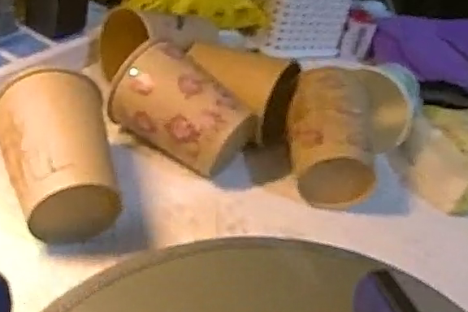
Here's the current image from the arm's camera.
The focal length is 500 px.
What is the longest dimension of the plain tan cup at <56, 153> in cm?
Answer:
10.0 cm.
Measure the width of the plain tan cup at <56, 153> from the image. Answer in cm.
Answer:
5.8 cm.
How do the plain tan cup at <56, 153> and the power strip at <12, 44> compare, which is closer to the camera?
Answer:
The plain tan cup.
